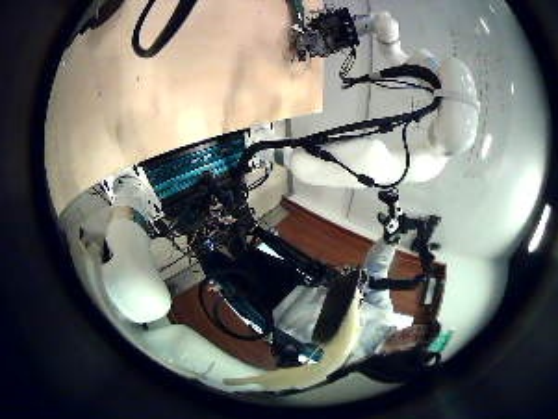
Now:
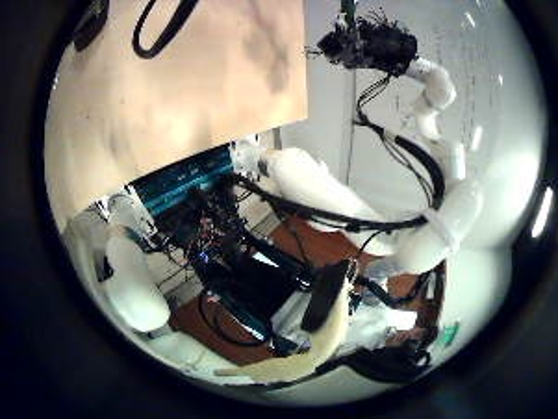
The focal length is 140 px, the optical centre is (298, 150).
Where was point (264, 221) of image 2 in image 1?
[272, 211]
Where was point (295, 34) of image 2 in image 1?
hidden
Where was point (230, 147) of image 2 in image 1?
[245, 133]
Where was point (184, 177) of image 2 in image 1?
[196, 161]
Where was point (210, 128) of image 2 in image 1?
[226, 113]
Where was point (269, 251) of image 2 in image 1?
[275, 242]
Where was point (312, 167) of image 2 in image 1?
moved
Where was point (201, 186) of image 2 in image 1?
[213, 171]
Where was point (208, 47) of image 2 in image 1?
[229, 31]
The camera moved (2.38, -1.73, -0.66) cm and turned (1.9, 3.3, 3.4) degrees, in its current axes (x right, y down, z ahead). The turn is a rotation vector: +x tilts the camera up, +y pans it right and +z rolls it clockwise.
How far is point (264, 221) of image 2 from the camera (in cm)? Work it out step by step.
Same point in image 1: (272, 211)
Lens distortion: too large to triangulate
Estimated depth ≈ 167.3 cm
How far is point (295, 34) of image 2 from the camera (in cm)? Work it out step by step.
Same point in image 1: hidden, so can't triangulate
Estimated depth ≈ 54.2 cm
